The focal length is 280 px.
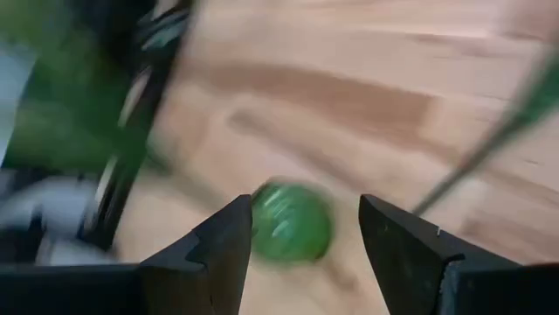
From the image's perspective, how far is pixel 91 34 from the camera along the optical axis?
0.411 meters

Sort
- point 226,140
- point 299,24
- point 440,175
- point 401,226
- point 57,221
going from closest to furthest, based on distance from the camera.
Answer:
point 401,226, point 440,175, point 299,24, point 226,140, point 57,221

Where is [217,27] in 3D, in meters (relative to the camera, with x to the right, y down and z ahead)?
(-0.111, -0.215, 0.464)

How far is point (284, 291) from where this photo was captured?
0.839 feet

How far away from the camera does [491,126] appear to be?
0.593 feet

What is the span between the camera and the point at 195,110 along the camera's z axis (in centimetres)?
44.7

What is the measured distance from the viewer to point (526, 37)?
0.180 metres

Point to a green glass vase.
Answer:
[292,223]

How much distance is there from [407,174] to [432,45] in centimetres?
10.4

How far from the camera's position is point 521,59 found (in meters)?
0.178

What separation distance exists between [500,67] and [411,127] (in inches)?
2.57

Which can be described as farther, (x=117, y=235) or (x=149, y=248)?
(x=117, y=235)

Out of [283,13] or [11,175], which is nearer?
[283,13]

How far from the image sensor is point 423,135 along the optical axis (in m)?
0.208

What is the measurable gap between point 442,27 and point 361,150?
11.3cm

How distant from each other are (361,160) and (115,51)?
0.424 meters

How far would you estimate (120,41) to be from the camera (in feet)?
1.442

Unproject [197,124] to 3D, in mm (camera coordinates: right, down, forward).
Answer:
(-131, -51, 430)
